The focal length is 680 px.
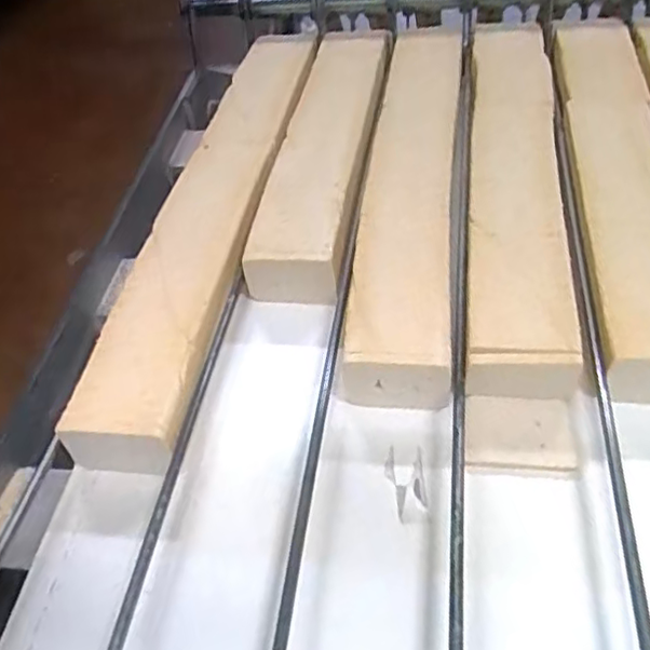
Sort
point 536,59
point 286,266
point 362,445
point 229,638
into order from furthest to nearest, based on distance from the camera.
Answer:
point 536,59 → point 286,266 → point 362,445 → point 229,638

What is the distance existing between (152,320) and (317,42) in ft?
1.36

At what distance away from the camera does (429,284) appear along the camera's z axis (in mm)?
503

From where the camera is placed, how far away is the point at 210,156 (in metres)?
0.65

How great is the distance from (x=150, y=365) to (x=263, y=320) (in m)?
0.13

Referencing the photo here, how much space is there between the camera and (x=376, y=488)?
1.509 feet

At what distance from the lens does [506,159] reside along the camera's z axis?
0.59 meters

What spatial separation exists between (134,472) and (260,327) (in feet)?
0.52

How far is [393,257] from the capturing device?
527 millimetres

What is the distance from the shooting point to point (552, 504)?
1.448 feet

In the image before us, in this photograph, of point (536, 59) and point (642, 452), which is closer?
point (642, 452)

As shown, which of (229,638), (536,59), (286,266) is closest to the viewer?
(229,638)

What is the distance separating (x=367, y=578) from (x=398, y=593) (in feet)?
0.07

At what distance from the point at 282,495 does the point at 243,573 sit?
5.7 cm

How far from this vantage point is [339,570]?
0.44 metres

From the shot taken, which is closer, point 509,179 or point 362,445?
point 362,445

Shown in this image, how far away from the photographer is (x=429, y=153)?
593 millimetres

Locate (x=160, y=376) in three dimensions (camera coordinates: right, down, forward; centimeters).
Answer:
(-11.4, 3.6, 47.1)

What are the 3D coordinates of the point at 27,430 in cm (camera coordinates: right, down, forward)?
(-22.9, 8.1, 52.3)

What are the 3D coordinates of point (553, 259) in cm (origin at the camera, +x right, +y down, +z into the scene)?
(17.2, -4.9, 51.0)

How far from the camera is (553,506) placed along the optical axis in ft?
1.45

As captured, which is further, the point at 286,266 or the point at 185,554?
the point at 286,266

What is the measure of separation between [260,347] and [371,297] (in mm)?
111
